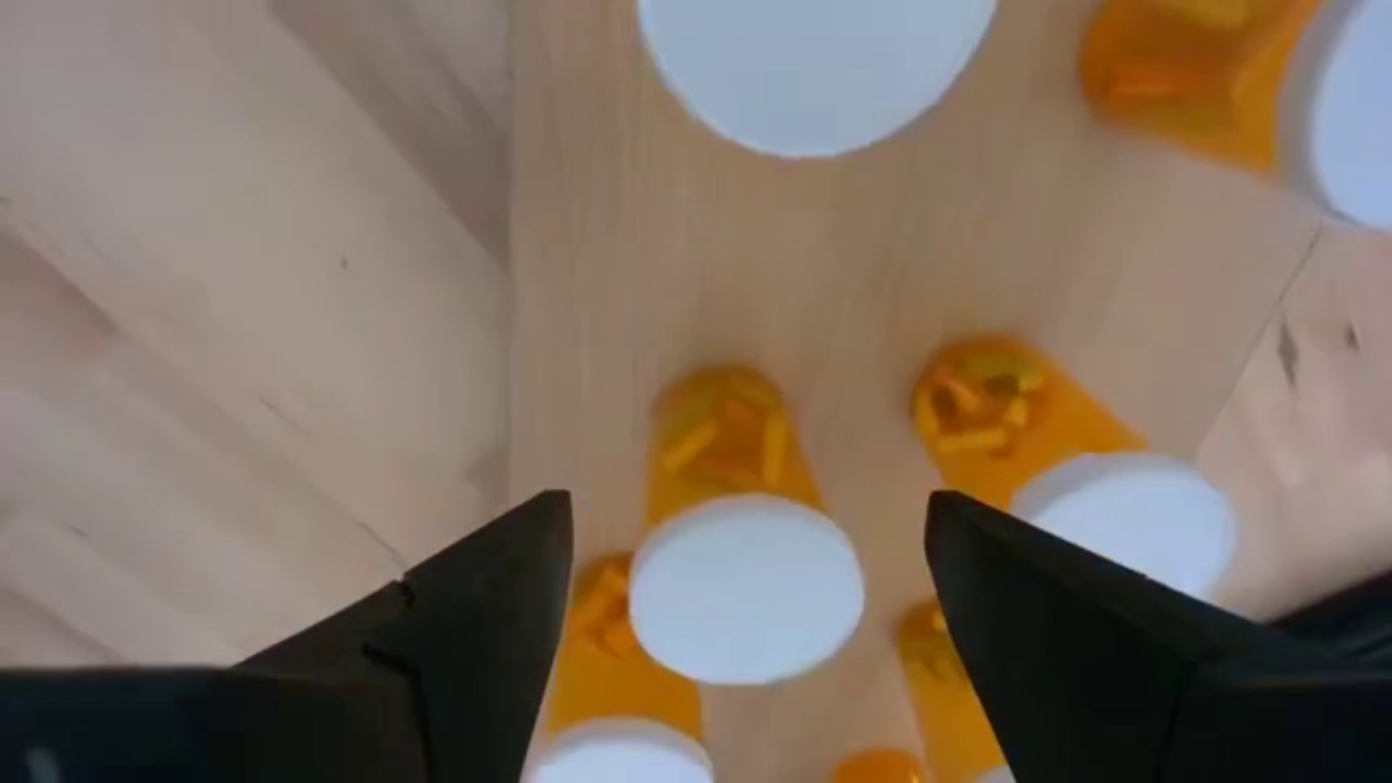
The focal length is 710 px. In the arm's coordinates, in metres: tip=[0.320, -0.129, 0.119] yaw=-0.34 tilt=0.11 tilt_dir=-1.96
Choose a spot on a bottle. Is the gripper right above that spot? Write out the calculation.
Bottle: pixel (1249, 79)
Spot straight below the gripper: (732, 328)
Gap right in the image ≈ 0.074 m
Gap up in the image ≈ 0.061 m
Image right, in the arm's axes = (cos(yaw), sin(yaw)) = (cos(-0.34), sin(-0.34)) = (0.943, -0.333)
Image up, in the arm's axes = (-sin(yaw), cos(yaw)) = (0.333, 0.943)
Move = gap right × image right + gap up × image up = 0.074 × (0.943, -0.333) + 0.061 × (0.333, 0.943) = (0.090, 0.033) m
Target = tip + move = (0.320, -0.129) + (0.090, 0.033) = (0.410, -0.096) m
Length of the move = √(0.090² + 0.033²) = 0.096 m
Lined up (within 0.02 m)? 0.096 ≥ 0.02, so no
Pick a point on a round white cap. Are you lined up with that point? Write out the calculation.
Round white cap: pixel (747, 588)
Spot straight below the gripper: (732, 328)
Gap right in the image ≈ 0.001 m
Gap up in the image ≈ -0.026 m
Image right, in the arm's axes = (cos(yaw), sin(yaw)) = (cos(-0.34), sin(-0.34)) = (0.943, -0.333)
Image up, in the arm's axes = (-sin(yaw), cos(yaw)) = (0.333, 0.943)
Move = gap right × image right + gap up × image up = 0.001 × (0.943, -0.333) + (-0.026) × (0.333, 0.943) = (-0.008, -0.025) m
Target = tip + move = (0.320, -0.129) + (-0.008, -0.025) = (0.312, -0.154) m
Length of the move = √((-0.008)² + (-0.025)²) = 0.026 m
Lined up (within 0.02 m)? 0.026 ≥ 0.02, so no
